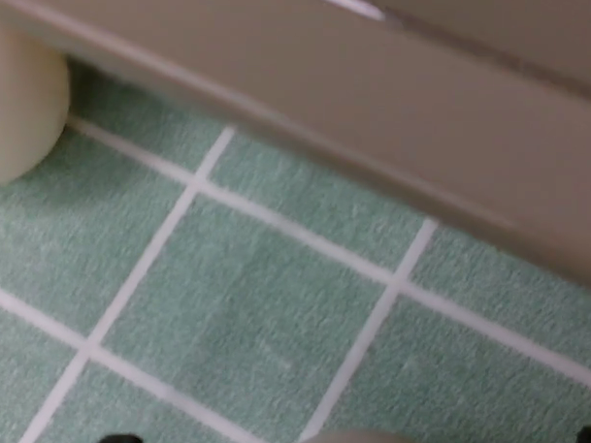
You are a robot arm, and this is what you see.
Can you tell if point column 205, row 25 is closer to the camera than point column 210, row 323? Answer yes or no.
yes

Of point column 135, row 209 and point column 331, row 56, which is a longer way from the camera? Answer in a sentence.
Point column 135, row 209 is further away.

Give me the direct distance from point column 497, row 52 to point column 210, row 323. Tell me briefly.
3in or so.

